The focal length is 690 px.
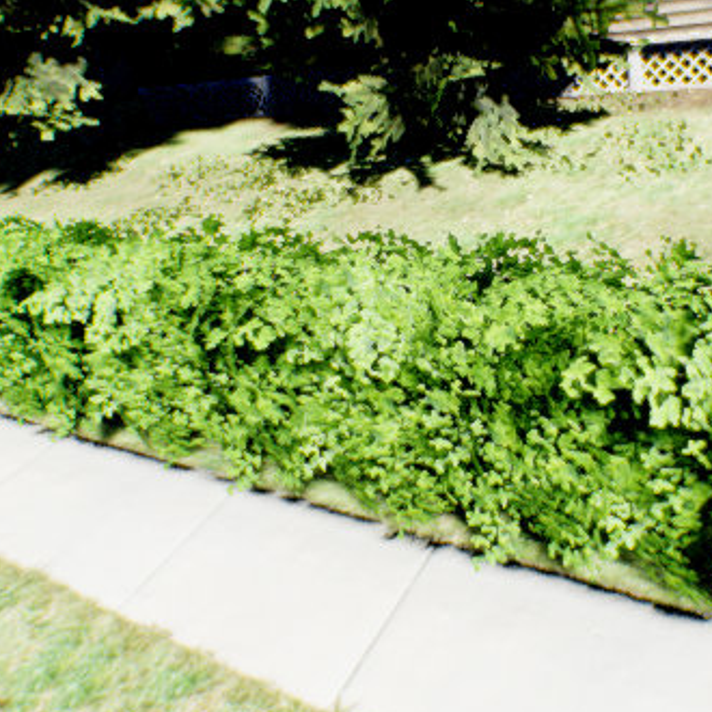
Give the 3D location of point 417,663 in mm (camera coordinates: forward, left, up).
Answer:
(3968, -372, -1639)

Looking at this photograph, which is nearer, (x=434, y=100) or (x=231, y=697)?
(x=231, y=697)

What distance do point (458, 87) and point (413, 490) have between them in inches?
343

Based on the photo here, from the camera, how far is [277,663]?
4.26 metres

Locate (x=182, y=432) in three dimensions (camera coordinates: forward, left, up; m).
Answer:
(5.84, 1.30, -0.56)

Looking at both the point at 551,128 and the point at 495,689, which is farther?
the point at 551,128

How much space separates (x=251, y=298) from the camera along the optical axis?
14.8ft

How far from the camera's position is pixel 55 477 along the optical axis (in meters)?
6.48

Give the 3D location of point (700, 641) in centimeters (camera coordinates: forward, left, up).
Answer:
(353, -180, -147)

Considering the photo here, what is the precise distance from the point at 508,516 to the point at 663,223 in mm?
4808

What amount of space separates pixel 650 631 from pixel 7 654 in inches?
153

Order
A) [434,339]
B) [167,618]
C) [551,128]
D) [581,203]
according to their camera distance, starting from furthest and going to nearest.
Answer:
[551,128]
[581,203]
[167,618]
[434,339]

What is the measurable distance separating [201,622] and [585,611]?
234 centimetres

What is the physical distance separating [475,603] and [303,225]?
24.8 ft

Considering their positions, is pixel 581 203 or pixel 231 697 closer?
pixel 231 697

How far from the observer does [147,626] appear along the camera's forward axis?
4.78 meters

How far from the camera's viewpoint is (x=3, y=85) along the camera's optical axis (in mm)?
15852

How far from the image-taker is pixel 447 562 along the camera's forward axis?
4460mm

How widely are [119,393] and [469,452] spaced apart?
10.9 feet

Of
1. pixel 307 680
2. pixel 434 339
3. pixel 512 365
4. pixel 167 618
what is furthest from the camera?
pixel 167 618

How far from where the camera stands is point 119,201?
569 inches

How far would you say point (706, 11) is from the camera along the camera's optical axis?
1122 centimetres

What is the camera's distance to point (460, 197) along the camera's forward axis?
10114mm
